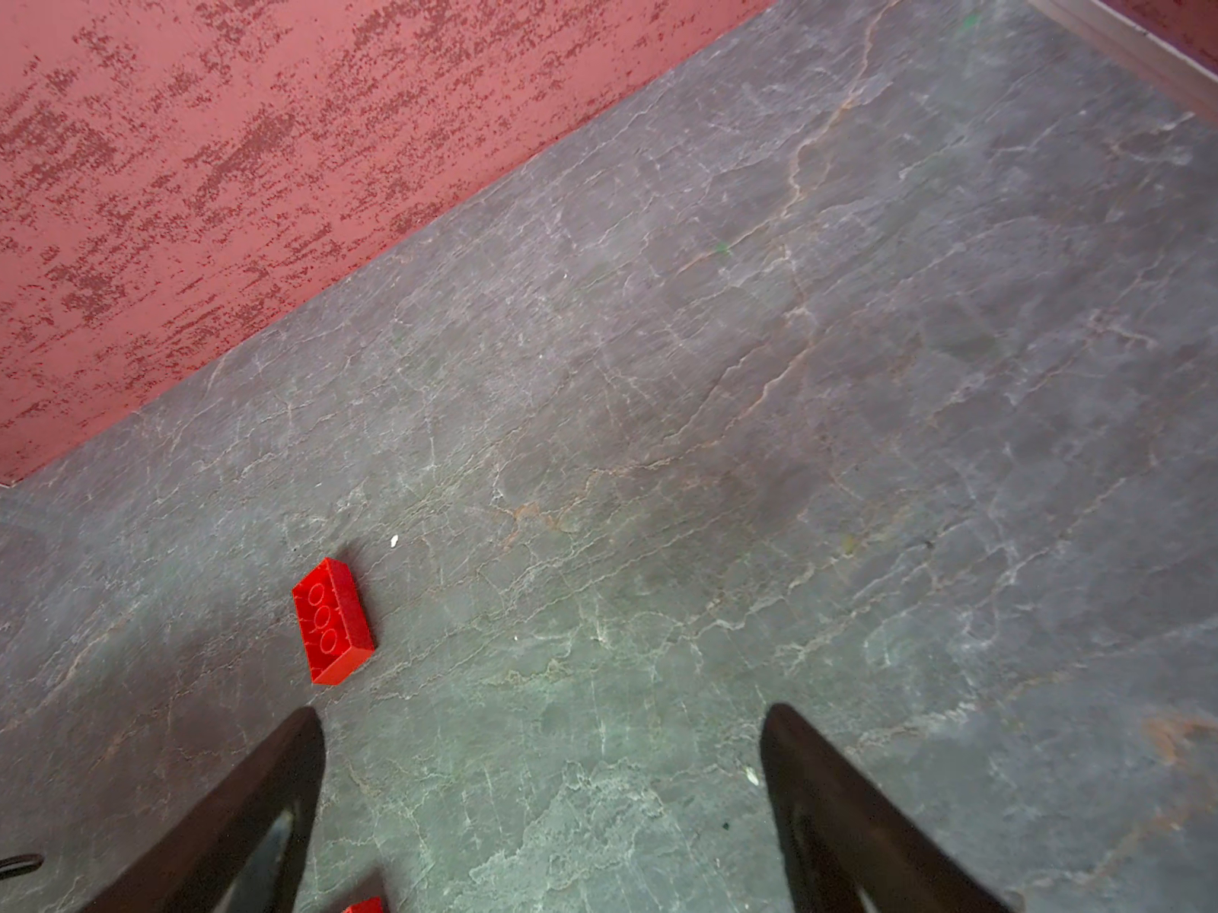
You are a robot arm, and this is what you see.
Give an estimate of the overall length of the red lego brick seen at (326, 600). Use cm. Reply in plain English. At its longest, the red lego brick seen at (326, 600) measures roughly 6.9cm.
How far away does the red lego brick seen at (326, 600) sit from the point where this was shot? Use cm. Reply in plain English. Looking through the camera, the red lego brick seen at (326, 600) is about 31.8cm away.
